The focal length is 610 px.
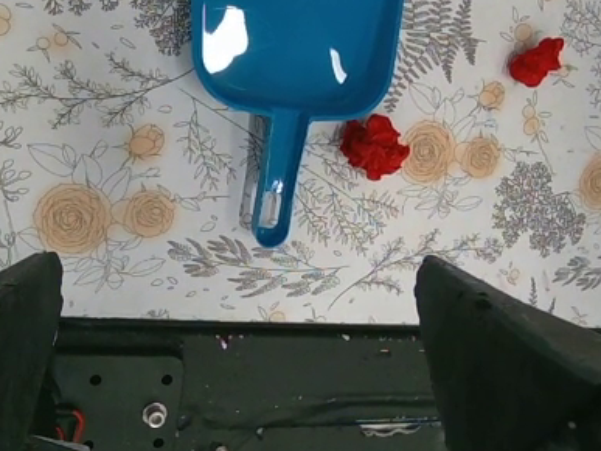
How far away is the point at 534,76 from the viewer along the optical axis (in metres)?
0.383

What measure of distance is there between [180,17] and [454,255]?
23.2 centimetres

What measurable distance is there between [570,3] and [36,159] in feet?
1.123

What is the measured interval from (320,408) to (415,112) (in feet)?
0.643

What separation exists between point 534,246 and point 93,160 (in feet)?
0.991

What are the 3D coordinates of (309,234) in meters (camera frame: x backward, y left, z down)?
(-0.367, -0.005, 0.005)

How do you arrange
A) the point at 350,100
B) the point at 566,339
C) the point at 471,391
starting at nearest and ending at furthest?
1. the point at 566,339
2. the point at 471,391
3. the point at 350,100

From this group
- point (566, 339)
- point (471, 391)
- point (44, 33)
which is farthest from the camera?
point (44, 33)

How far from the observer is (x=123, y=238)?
32.5 cm

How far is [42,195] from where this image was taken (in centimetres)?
30.3

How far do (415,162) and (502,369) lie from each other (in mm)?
287

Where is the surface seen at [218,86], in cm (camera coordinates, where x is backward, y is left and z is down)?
(-31.3, 4.4, -7.3)

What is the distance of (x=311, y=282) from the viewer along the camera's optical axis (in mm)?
376

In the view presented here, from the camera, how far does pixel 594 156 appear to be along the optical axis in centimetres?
43.6

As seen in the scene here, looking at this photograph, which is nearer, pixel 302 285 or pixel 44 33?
pixel 44 33

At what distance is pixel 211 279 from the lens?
35.1 cm

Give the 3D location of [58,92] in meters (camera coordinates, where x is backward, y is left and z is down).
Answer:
(-0.293, 0.123, -0.067)

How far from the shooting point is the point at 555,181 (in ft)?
1.405

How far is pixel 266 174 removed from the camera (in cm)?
33.0

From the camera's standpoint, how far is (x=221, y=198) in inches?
13.40

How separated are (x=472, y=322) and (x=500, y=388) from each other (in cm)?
1.4

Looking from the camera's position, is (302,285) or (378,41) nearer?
(378,41)

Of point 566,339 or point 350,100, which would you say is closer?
point 566,339
